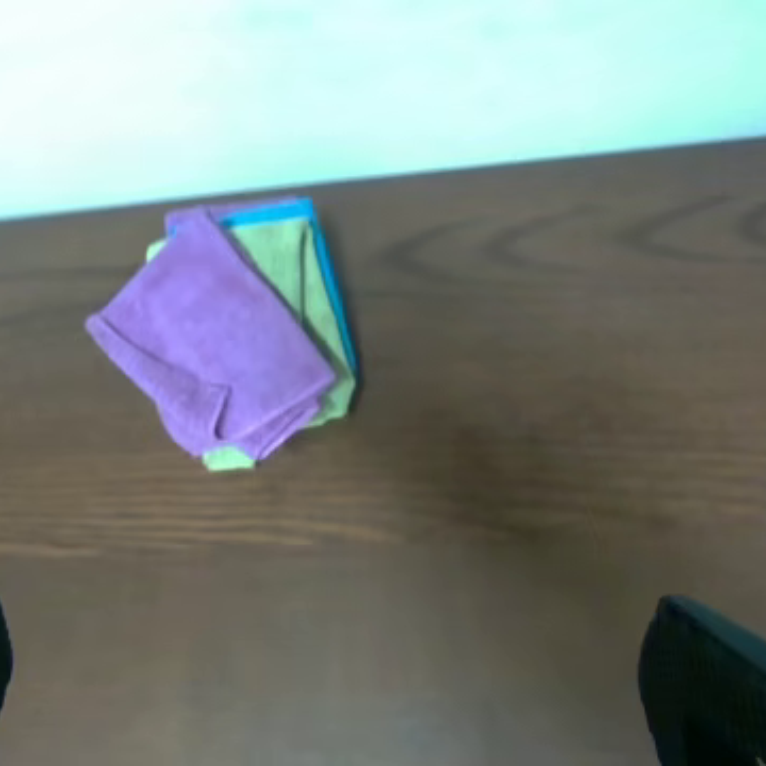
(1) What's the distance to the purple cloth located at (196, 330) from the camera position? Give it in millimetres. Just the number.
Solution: 478
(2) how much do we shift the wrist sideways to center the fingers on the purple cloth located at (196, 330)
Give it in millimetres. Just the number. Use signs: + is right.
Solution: -84
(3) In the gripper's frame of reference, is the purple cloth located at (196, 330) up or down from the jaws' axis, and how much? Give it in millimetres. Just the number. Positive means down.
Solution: 105
